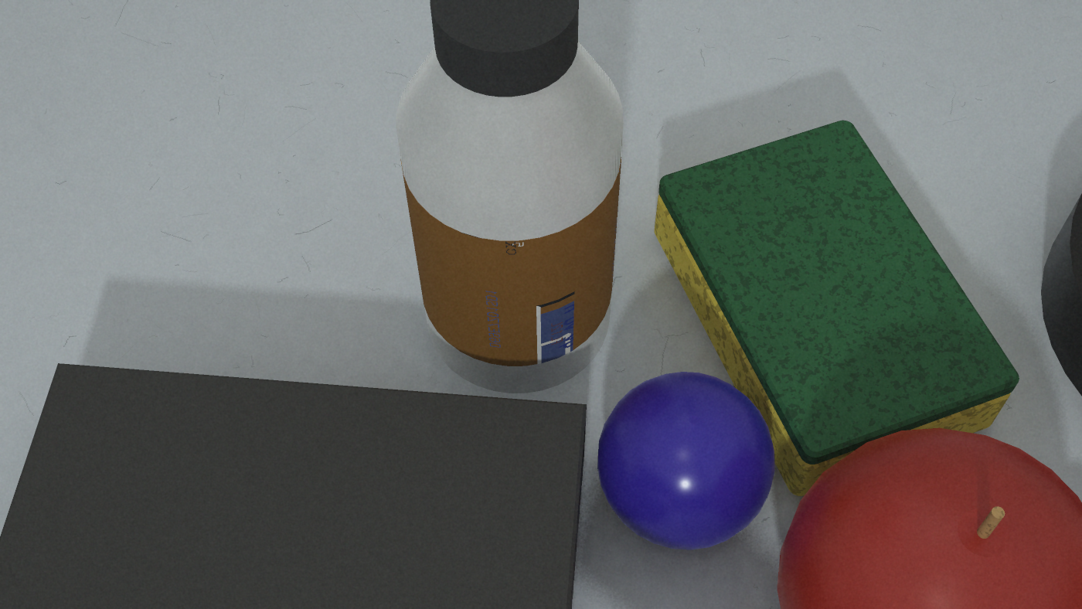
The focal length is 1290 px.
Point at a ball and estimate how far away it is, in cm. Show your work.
Location: (685, 461)
Edges: (623, 397), (748, 523)
Apparent size = √((748 − 623)² + (523 − 397)²) = 177 px
Real size ≈ 4.1 cm
Depth = focal length × real size / apparent size = 1290 × 4.1 / 177 = 29.9 cm
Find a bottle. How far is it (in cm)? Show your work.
Location: (512, 191)
Edges: (406, 196), (618, 196)
Apparent size = 618 − 406 = 212 px
Real size ≈ 4.9 cm
Depth = focal length × real size / apparent size = 1290 × 4.9 / 212 = 29.8 cm
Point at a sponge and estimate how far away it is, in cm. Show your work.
Location: (827, 299)
Edges: (719, 357), (933, 245)
Apparent size = √((933 − 719)² + (357 − 245)²) = 242 px
Real size ≈ 6.3 cm
Depth = focal length × real size / apparent size = 1290 × 6.3 / 242 = 33.6 cm
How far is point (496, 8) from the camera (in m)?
0.258
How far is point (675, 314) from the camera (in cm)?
36.0
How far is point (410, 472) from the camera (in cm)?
30.3
